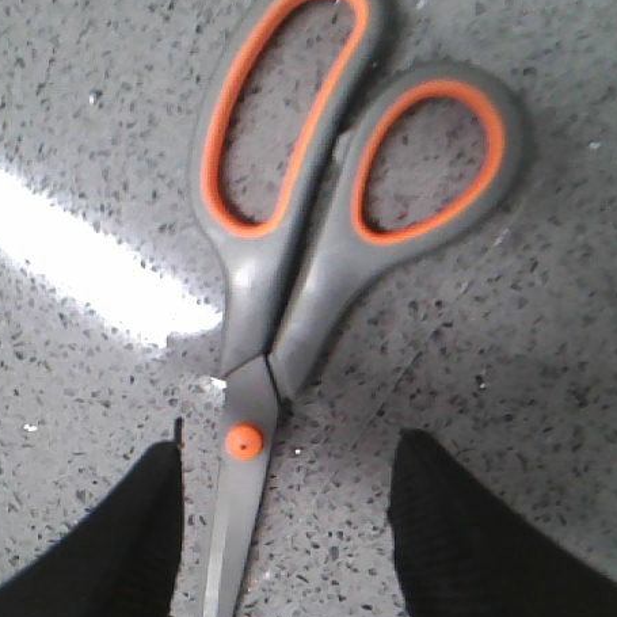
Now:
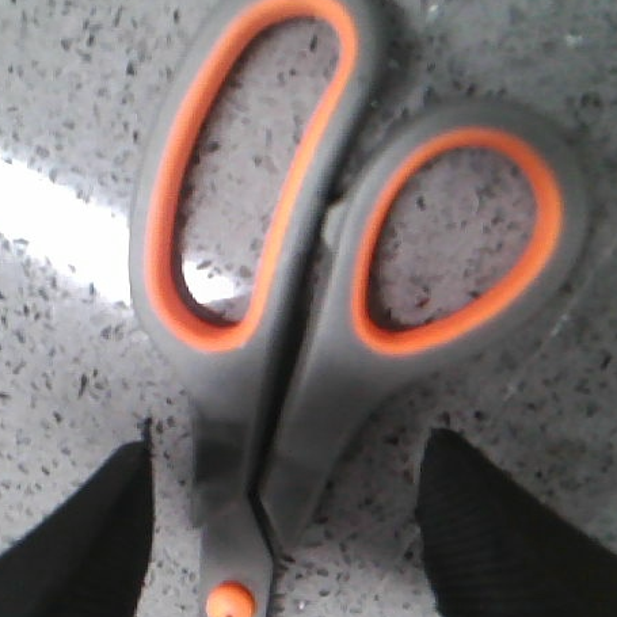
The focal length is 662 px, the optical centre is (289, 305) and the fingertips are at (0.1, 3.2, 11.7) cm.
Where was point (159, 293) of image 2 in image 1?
[208, 192]
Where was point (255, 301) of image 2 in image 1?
[280, 202]
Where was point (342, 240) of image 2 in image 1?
[348, 156]
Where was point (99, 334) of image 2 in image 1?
[157, 229]
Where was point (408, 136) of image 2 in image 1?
[400, 84]
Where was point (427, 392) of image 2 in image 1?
[402, 285]
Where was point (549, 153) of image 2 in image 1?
[499, 105]
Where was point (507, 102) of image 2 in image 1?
[471, 67]
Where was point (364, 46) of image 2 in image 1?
[372, 17]
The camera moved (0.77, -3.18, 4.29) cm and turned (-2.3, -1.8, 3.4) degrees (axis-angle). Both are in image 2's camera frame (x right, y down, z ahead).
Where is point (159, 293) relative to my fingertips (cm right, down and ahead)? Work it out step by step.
Same point in image 1: (208, 192)
Lens distortion: small
Without the rotation = (208, 192) rotated by (2.3, 1.8, -3.4) degrees = (221, 169)
Disparity in y = 169 - 293 = -124 px
Pixels from centre = 169 - 305 = -136 px
Depth = (focal length * move down - pixels from centre * move ahead) / disparity = (662 * (-3.18) - (-136) * 4.29) / (-124) = (-2105.16 - (-583.44)) / (-124) = -1521.72 / (-124) = 12.3 cm
Right of the camera = (x - centre x) * depth / focal length = (159 - 289) * 12.3 / 662 = -2.4 cm
Down from the camera = (y - centre y) * depth / focal length = (293 - 305) * 12.3 / 662 = -0.2 cm
From the fingertips = (right, down, depth) - fingertips = (-2.4, -0.2, 12.3) - (0.1, 3.2, 11.7) = (-2.5, -3.4, 0.6) cm
Would closing now pinch that exact spot? no
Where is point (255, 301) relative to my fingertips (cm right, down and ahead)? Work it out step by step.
Same point in image 1: (280, 202)
Lens distortion: small
Without the rotation = (280, 202) rotated by (2.3, 1.8, -3.4) degrees = (294, 175)
Disparity in y = 175 - 301 = -126 px
Pixels from centre = 175 - 305 = -130 px
Depth = (focal length * move down - pixels from centre * move ahead) / disparity = (662 * (-3.18) - (-130) * 4.29) / (-126) = (-2105.16 - (-557.7)) / (-126) = -1547.46 / (-126) = 12.3 cm
Right of the camera = (x - centre x) * depth / focal length = (255 - 289) * 12.3 / 662 = -0.6 cm
Down from the camera = (y - centre y) * depth / focal length = (301 - 305) * 12.3 / 662 = -0.1 cm
From the fingertips = (right, down, depth) - fingertips = (-0.6, -0.1, 12.3) - (0.1, 3.2, 11.7) = (-0.7, -3.3, 0.6) cm
Would closing now pinch that exact spot? no
